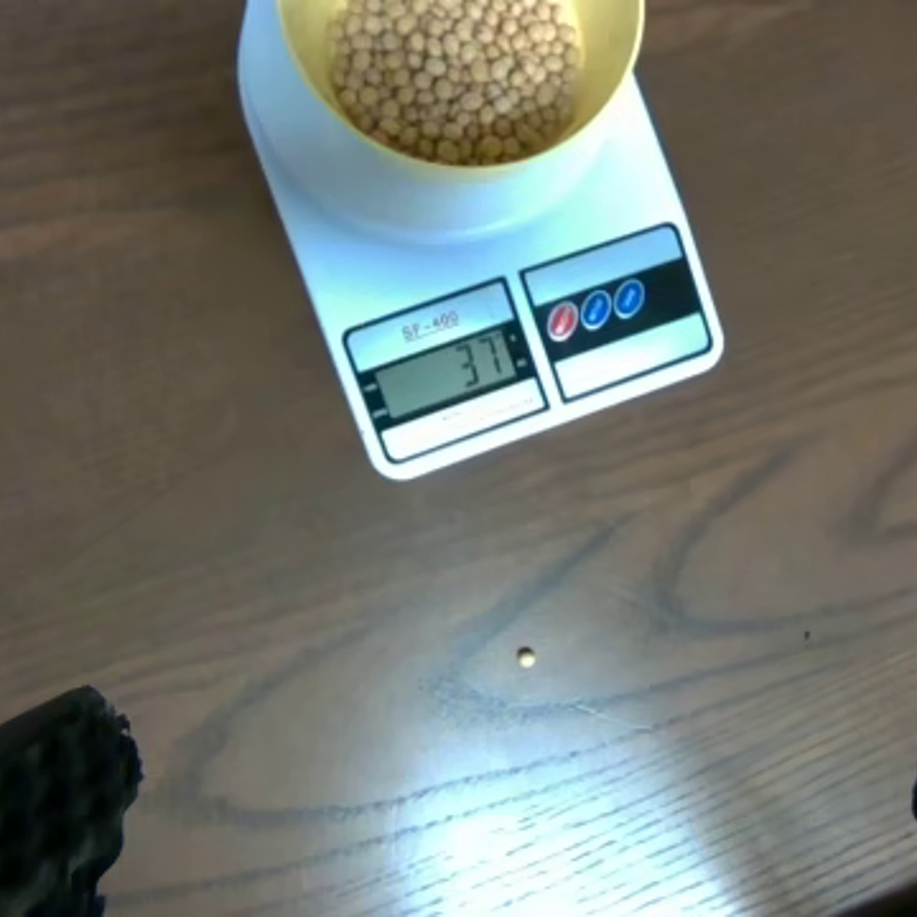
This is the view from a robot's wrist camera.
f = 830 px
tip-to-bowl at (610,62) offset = Right by 26 mm / up by 70 mm / forward by 250 mm
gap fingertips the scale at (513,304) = 252 mm
